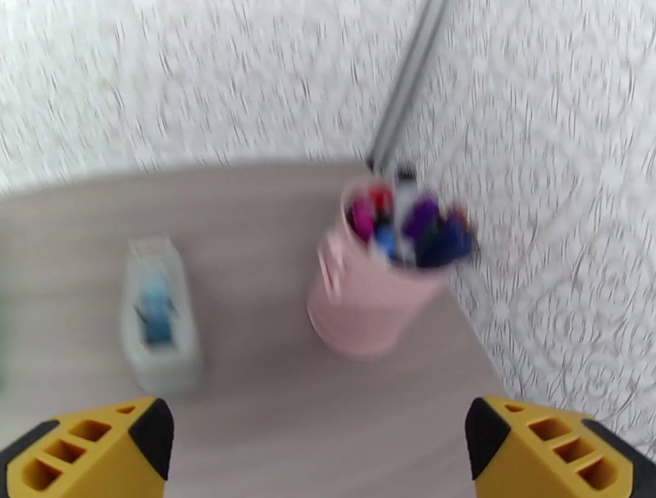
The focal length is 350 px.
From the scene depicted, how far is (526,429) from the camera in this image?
0.211 ft

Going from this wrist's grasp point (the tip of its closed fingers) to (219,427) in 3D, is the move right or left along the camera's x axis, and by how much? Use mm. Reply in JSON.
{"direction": "left", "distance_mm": 78}

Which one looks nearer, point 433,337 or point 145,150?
point 433,337

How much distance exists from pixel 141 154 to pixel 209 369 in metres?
0.293

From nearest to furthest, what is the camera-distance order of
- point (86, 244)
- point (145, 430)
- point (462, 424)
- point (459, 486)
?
point (145, 430)
point (459, 486)
point (462, 424)
point (86, 244)

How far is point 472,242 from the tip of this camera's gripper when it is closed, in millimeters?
151

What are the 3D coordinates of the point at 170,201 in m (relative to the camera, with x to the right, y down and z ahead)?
(-0.163, -0.054, 0.336)

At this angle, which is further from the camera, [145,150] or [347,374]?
[145,150]

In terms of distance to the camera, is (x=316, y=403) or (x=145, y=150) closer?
(x=316, y=403)

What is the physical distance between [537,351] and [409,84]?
399 millimetres

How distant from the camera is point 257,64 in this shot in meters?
0.378

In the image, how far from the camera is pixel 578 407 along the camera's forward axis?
0.267 metres

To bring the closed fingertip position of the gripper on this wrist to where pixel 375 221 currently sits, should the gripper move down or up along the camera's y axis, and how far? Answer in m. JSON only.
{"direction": "up", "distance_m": 0.070}

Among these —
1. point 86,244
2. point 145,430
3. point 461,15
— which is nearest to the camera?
point 145,430

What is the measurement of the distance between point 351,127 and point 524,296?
34.6 centimetres

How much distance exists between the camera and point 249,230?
1.124 feet

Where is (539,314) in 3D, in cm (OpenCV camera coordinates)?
(24.2, 6.9, 32.8)

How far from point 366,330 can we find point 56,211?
1.137 feet

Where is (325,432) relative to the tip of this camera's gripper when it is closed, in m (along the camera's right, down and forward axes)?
(-0.003, 0.084, 0.141)

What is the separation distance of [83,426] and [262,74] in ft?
1.399

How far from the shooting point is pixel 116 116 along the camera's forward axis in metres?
0.342

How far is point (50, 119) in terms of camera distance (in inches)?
11.52

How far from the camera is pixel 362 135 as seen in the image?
1.714 feet

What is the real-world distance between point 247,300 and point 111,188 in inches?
8.24

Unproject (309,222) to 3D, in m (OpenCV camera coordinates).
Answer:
(-0.017, -0.033, 0.370)

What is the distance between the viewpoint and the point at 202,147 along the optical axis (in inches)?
16.41

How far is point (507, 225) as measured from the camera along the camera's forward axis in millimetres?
358
